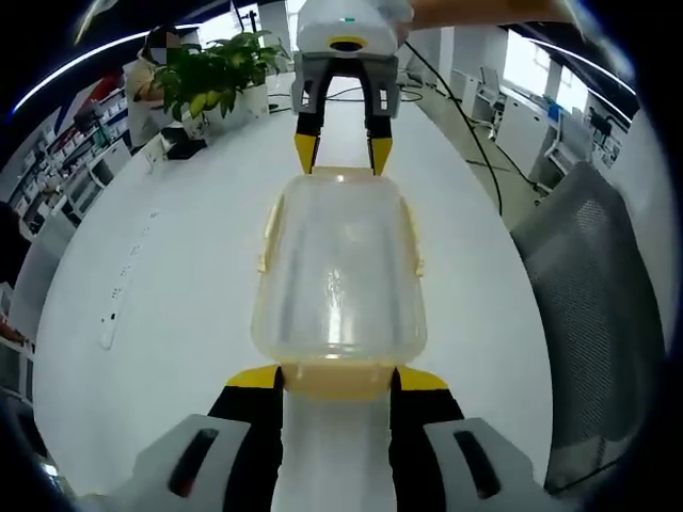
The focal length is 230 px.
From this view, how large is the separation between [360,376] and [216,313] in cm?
17.5

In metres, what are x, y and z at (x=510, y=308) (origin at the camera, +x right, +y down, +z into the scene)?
(0.197, 0.050, 0.197)

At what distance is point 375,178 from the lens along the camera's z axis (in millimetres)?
210

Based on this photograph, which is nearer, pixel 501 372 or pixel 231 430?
pixel 231 430

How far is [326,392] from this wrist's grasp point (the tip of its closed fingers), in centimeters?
2.5

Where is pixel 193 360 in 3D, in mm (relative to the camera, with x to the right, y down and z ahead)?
(-148, 98, 183)

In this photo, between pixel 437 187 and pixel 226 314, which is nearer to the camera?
pixel 226 314

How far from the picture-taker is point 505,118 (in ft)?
5.522

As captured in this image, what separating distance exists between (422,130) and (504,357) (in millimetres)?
491

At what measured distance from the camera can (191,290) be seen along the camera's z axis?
0.228 metres

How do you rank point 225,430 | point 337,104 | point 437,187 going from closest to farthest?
point 225,430, point 437,187, point 337,104

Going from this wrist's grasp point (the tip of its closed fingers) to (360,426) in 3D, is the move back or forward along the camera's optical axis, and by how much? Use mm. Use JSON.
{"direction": "forward", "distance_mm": 27}

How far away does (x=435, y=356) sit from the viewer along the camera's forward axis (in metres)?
0.180

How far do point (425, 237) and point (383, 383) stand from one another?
0.195 metres

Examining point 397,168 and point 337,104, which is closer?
point 397,168

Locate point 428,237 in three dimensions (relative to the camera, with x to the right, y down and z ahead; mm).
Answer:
(110, -33, 256)

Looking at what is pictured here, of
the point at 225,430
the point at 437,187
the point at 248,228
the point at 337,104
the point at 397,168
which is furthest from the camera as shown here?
the point at 337,104

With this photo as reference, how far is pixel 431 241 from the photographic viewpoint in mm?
252

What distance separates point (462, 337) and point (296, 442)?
180 mm

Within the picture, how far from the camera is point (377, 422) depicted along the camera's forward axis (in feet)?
0.497

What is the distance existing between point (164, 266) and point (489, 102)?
3.432m

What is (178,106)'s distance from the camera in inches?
15.54

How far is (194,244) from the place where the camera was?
0.267 meters

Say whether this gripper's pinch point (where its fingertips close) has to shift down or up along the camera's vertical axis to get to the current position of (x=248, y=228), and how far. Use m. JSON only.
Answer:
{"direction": "up", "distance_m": 0.097}

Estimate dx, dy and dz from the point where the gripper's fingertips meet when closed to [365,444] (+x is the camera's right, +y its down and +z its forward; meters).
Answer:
(0.026, 0.097, 0.017)

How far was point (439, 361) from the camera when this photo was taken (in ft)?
0.581

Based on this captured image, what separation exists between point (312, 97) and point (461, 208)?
246 mm
